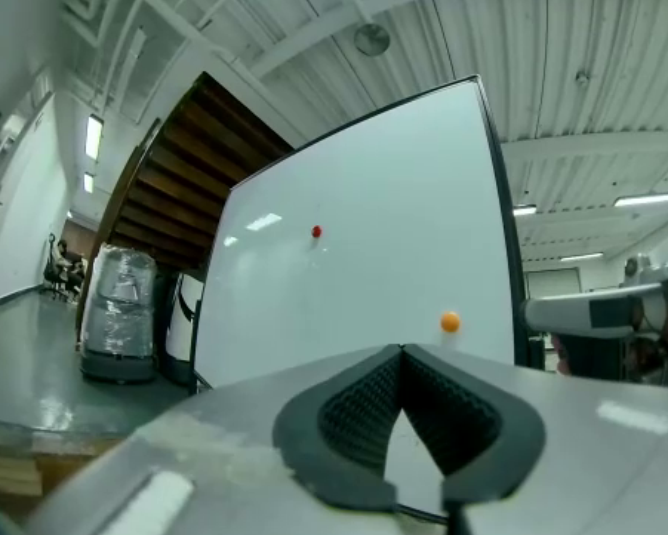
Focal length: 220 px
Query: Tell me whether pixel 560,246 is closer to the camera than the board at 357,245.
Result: No.
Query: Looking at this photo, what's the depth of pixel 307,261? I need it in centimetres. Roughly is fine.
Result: 50 centimetres.
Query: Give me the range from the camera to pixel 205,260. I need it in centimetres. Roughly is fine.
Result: 309 centimetres.
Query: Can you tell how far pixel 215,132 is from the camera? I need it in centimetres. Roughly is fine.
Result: 181 centimetres.
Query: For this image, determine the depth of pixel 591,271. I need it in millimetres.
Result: 3147 millimetres.
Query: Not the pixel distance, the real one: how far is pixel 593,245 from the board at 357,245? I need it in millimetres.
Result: 5899 millimetres.
